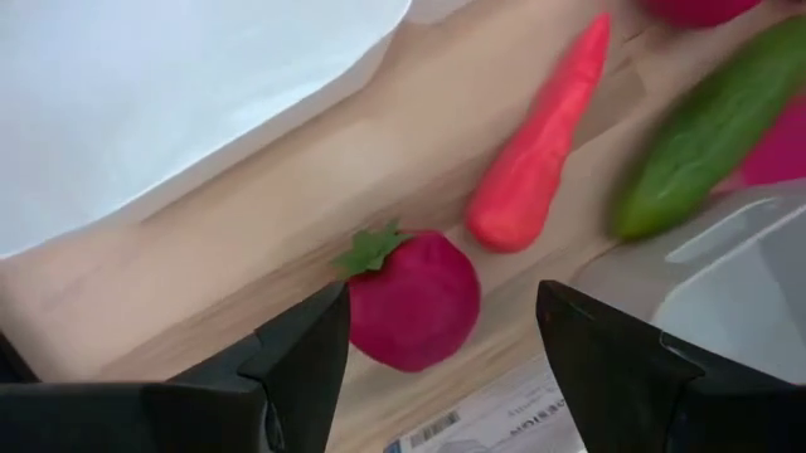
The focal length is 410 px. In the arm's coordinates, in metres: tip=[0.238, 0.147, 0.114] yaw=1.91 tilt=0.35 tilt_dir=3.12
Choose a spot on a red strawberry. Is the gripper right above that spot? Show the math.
Red strawberry: at (414, 300)
Spot straight below the gripper: (412, 272)
Error right in the picture: about 0.001 m
Error up in the picture: about -0.012 m
Picture right, in the arm's axes = (cos(yaw), sin(yaw)) = (cos(1.91), sin(1.91)) = (-0.333, 0.943)
Picture up, in the arm's axes = (-sin(yaw), cos(yaw)) = (-0.943, -0.333)
Move = error right * picture right + error up * picture up = 0.001 * (-0.333, 0.943) + (-0.012) * (-0.943, -0.333) = (0.011, 0.005) m
Goal = tip + move = (0.238, 0.147) + (0.011, 0.005) = (0.249, 0.152) m
Distance to move = sqrt(0.011^2 + 0.005^2) = 0.012 m
Lined up (within 0.02 m)? 0.012 < 0.02, so yes
